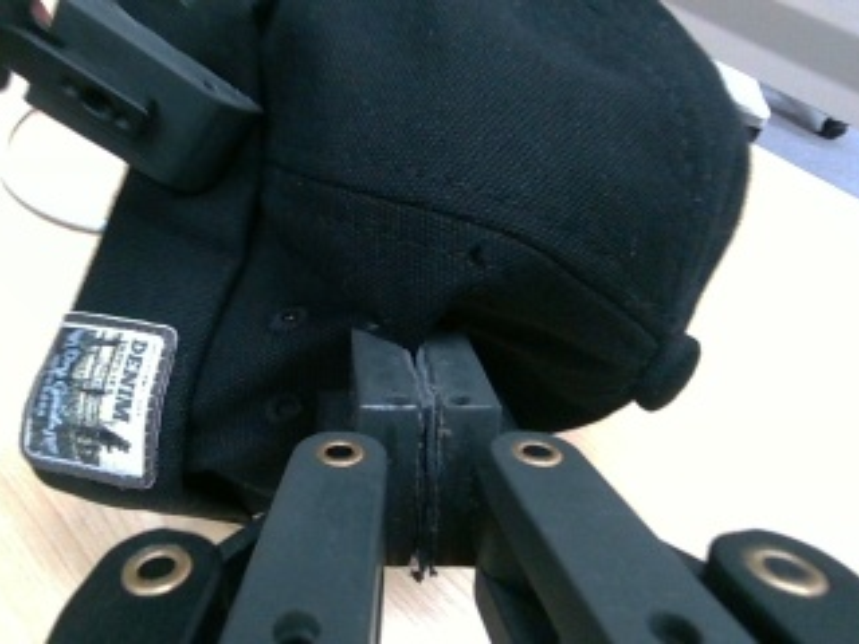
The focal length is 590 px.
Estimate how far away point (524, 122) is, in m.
0.085
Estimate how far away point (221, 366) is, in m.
0.118
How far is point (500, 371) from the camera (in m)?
0.107
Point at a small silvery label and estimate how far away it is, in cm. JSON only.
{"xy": [92, 414], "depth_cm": 11.6}
